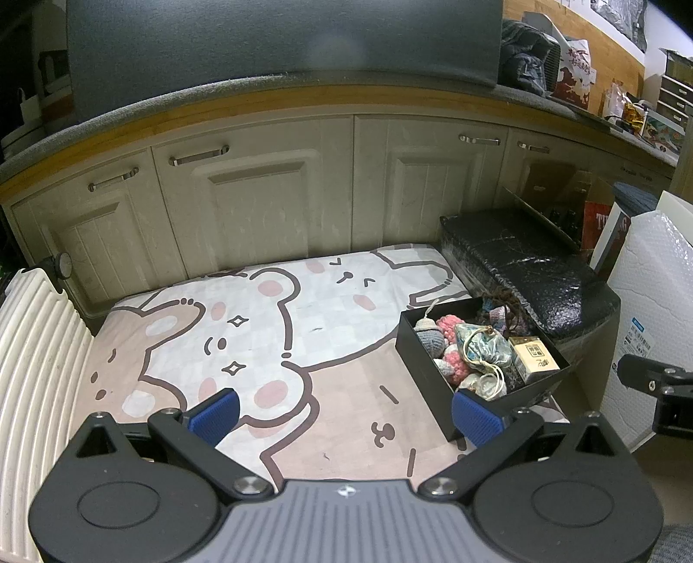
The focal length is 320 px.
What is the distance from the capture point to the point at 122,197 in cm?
47.0

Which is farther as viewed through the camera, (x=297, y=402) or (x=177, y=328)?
(x=177, y=328)

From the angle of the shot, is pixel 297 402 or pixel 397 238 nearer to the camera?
pixel 297 402

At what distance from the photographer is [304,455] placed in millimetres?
340

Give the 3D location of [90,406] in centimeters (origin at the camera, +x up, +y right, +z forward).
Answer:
(-17.3, -40.6, 37.7)

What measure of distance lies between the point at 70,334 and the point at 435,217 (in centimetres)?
78.7

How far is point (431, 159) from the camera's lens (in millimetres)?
575

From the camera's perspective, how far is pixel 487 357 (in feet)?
1.136

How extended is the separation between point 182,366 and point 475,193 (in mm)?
677

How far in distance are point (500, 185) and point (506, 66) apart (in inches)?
12.22

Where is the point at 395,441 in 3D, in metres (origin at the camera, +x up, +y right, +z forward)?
(-0.168, 0.064, 0.351)

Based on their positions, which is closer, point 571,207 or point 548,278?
point 548,278

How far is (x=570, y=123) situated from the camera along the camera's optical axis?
52.7 cm

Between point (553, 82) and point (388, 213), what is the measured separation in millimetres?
755

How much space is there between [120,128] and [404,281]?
22.89 inches

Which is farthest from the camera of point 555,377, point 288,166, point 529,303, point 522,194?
point 522,194

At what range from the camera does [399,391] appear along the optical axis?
40.8cm

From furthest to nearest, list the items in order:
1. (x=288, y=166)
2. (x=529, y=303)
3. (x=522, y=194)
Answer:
(x=522, y=194), (x=288, y=166), (x=529, y=303)

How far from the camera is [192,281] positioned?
609mm

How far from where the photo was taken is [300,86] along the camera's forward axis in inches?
16.09

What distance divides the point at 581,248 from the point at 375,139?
484mm

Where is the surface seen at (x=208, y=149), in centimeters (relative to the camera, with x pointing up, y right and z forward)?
(25.4, -22.6, 46.6)

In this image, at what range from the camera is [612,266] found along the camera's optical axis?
529 mm
